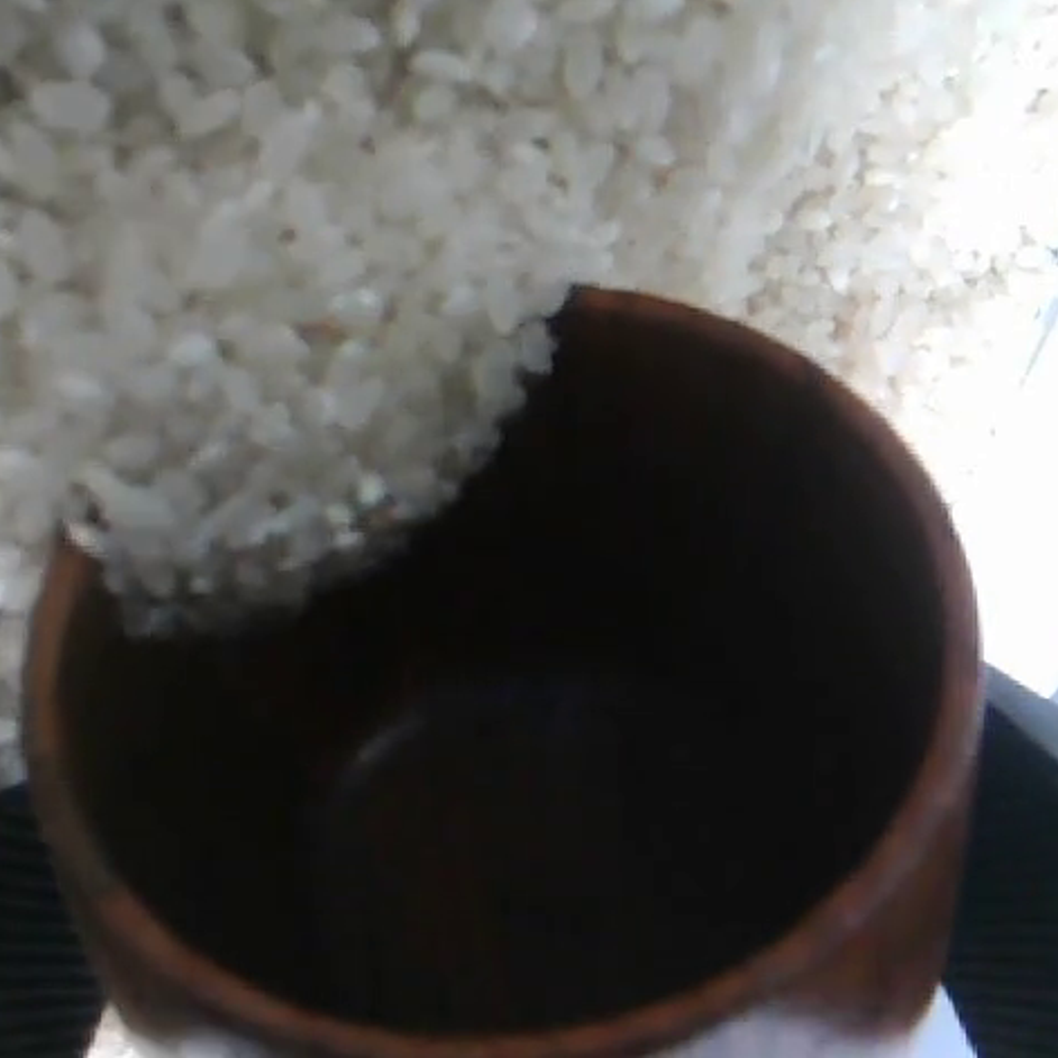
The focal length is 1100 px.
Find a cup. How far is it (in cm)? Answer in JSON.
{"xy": [596, 778], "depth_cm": 12.7}
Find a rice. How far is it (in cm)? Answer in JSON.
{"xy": [257, 340], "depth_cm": 9.0}
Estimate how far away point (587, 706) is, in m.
0.13
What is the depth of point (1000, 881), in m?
0.09
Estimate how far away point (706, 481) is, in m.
0.11
